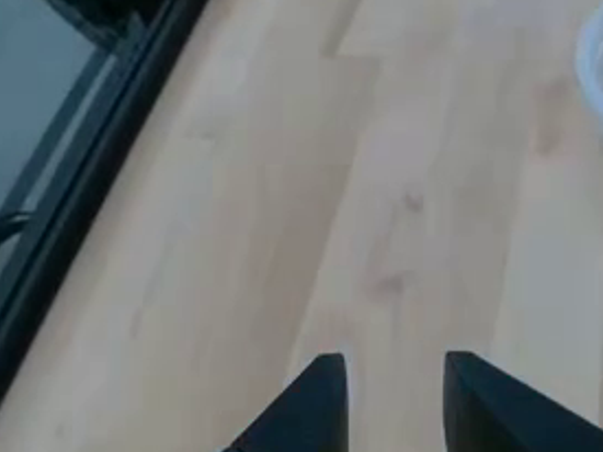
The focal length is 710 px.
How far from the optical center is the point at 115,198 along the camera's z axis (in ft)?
1.508

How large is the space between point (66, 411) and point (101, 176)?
0.158 metres

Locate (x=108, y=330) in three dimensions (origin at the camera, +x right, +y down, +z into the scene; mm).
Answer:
(-108, 58, 398)

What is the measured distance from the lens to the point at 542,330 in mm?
313

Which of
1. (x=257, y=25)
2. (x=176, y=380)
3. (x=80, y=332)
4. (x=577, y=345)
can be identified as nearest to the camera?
(x=577, y=345)

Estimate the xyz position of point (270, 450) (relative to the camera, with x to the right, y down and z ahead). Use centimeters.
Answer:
(-0.3, 2.3, 7.2)

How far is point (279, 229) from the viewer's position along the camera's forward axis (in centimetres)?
39.9

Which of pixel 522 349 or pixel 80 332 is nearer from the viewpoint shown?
pixel 522 349

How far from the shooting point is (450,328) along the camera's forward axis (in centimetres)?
32.9

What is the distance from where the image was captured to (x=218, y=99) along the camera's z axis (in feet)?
1.579

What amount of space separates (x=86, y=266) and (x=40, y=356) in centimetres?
6.0

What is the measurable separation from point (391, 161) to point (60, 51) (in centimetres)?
226.2

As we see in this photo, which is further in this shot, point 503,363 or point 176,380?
point 176,380

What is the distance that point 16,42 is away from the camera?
2548 mm

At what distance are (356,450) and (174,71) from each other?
1.040 ft

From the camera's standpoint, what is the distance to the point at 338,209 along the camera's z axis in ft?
1.289

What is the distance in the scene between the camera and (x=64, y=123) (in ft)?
7.100

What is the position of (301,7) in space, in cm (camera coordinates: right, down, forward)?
(0.0, -15.5, 51.0)

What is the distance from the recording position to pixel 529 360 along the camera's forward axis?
30.6 centimetres

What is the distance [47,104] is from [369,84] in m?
2.026

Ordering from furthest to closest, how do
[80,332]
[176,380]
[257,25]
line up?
[257,25]
[80,332]
[176,380]

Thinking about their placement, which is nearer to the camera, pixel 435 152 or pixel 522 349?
pixel 522 349

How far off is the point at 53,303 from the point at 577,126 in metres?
0.313
